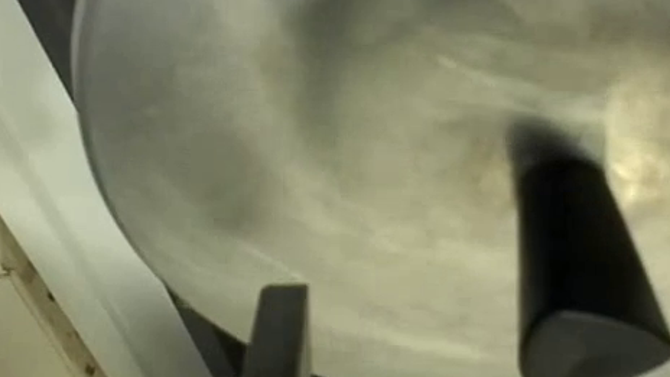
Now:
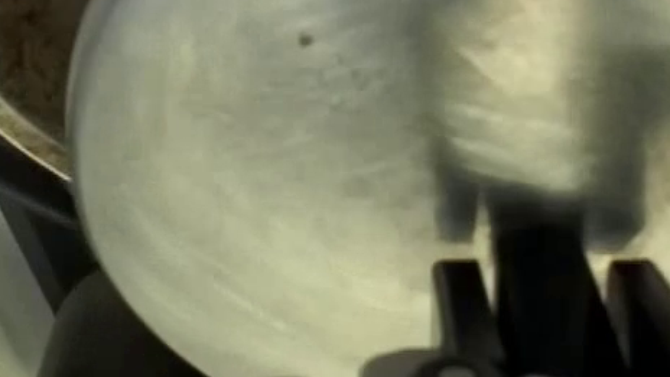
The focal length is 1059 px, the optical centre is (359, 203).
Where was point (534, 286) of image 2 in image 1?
moved
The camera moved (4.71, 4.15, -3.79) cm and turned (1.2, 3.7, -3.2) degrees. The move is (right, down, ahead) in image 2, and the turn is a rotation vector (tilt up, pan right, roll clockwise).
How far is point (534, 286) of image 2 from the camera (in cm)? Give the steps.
Same point in image 1: it moved, so can't triangulate
Estimated depth ~ 15.5 cm
